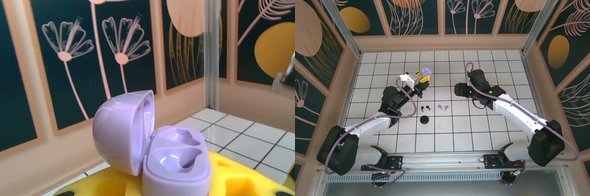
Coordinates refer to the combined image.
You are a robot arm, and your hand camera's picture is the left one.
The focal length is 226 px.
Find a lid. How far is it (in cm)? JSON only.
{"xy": [123, 132], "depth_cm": 6.3}
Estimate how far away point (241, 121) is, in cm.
74.7
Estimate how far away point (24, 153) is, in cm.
47.0
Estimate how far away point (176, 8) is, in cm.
72.3
